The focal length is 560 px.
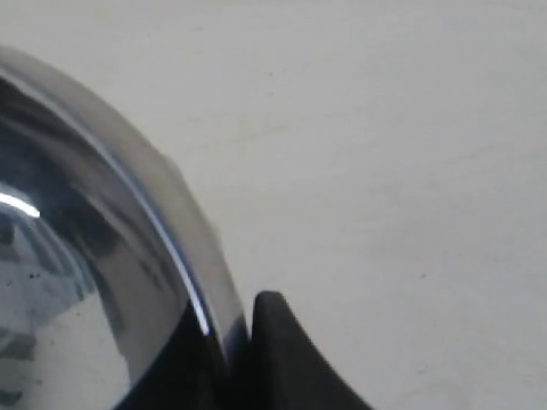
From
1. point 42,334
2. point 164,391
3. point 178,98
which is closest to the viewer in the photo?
point 164,391

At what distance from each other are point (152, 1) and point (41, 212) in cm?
12.3

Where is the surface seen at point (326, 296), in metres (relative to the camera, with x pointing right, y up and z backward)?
(0.020, -0.035, -0.219)

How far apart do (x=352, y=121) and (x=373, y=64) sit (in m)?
0.022

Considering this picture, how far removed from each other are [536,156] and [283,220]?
0.091 m

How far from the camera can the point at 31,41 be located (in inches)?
9.30

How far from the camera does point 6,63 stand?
233 mm

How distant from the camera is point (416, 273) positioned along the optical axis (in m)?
0.212

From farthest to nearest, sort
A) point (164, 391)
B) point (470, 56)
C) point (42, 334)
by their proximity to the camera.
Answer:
point (470, 56), point (42, 334), point (164, 391)

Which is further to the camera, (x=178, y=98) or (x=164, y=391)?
(x=178, y=98)

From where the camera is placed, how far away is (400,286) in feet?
0.699

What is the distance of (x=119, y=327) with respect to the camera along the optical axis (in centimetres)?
13.4

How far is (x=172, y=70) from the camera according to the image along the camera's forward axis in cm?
22.5

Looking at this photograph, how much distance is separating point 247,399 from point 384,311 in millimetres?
123

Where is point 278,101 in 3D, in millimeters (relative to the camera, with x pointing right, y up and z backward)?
(2, 40, -217)

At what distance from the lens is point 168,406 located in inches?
2.97

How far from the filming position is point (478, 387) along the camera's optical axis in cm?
21.0

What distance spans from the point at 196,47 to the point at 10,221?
11.5 cm

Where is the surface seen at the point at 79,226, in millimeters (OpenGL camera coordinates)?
(-47, -5, -134)

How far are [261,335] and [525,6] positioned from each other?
0.531 feet

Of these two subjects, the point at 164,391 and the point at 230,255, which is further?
the point at 230,255

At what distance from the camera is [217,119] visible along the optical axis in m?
0.222

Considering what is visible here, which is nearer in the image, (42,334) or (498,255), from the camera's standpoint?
(42,334)
